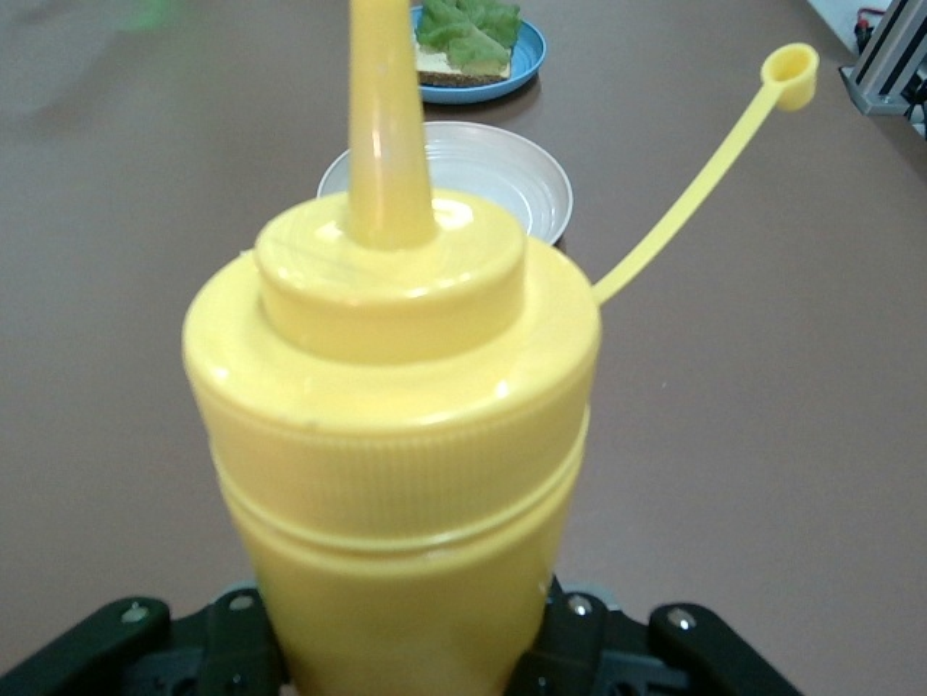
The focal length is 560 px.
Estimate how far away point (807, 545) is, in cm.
29.7
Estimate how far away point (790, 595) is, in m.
0.28
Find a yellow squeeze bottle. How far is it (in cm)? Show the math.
Pixel: (391, 358)
Opposite edges: (184, 347), (597, 347)
Apparent size = 597 - 184 = 413 px
True size ≈ 5.3 cm
Depth = focal length × true size / apparent size = 560 × 5.3 / 413 = 7.2 cm
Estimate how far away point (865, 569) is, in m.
0.29
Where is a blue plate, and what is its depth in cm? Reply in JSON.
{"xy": [529, 51], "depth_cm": 59.7}
